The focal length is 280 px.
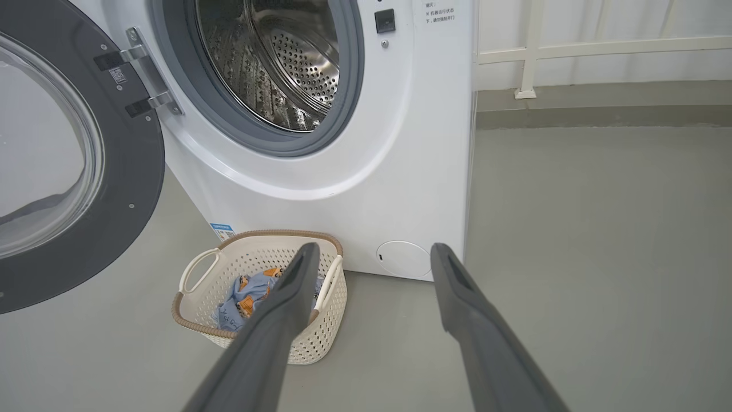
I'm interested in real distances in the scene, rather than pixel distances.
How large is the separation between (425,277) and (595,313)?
27.9 centimetres

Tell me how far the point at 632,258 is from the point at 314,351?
60.0cm

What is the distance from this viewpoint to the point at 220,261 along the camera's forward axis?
56.2cm

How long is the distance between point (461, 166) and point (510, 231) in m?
0.349

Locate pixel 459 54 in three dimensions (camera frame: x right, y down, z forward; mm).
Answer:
(97, -152, 284)

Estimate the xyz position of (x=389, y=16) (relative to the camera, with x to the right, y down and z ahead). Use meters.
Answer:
(0.026, -0.200, 0.298)

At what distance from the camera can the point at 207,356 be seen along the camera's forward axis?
521 mm

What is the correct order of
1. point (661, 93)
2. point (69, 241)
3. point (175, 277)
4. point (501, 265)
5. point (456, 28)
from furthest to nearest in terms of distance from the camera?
1. point (661, 93)
2. point (175, 277)
3. point (501, 265)
4. point (69, 241)
5. point (456, 28)

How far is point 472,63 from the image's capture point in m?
0.290

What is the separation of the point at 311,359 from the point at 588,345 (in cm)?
42.3

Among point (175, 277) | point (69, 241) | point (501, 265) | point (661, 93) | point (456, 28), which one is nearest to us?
point (456, 28)

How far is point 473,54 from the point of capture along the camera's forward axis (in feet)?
0.936

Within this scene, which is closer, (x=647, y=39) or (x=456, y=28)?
(x=456, y=28)

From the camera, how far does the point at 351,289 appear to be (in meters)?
0.579

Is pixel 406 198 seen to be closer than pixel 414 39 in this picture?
No

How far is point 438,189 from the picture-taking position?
39.3 cm

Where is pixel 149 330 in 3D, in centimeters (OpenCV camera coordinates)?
(-46.7, 27.5, 59.6)

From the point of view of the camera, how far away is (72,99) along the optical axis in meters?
0.355

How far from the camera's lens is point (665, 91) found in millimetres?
884

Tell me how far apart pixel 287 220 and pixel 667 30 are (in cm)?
120.6

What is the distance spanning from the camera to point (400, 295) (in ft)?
1.791

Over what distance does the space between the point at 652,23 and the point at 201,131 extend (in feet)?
4.120

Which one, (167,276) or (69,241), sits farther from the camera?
(167,276)
